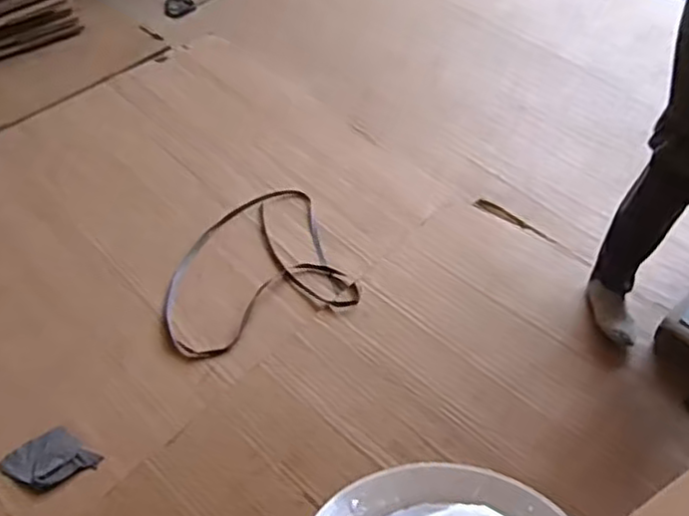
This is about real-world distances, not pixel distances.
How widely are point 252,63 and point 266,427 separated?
3.899 ft

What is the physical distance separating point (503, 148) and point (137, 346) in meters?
1.059

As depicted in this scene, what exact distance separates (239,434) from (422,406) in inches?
15.15

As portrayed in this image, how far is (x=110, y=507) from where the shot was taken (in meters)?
1.354

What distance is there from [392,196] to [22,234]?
919 mm

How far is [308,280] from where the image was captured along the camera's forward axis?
1662 millimetres

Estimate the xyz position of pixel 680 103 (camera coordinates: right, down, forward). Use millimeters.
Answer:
(654, -302, 1273)

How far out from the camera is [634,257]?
1.435 meters

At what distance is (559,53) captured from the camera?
209.0cm

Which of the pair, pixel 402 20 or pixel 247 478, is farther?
pixel 402 20

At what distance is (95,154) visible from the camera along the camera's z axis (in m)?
1.825

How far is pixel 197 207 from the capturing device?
5.858 feet

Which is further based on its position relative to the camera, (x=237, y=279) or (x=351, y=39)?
(x=351, y=39)

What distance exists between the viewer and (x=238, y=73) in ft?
6.904

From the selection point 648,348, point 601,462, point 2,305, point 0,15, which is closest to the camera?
point 601,462

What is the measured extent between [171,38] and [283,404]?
1328mm

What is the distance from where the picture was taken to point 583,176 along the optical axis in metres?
1.714

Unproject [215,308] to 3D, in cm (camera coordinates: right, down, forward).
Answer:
(-29.3, 11.8, 161.8)

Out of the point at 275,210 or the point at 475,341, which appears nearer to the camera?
the point at 475,341

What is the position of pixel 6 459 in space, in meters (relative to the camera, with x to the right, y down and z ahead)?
(-0.664, 0.401, 1.413)

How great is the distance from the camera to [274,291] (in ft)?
5.389

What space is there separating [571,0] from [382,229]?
1.114 metres

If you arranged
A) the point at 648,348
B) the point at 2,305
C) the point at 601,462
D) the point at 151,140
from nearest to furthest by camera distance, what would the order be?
the point at 601,462 → the point at 648,348 → the point at 2,305 → the point at 151,140
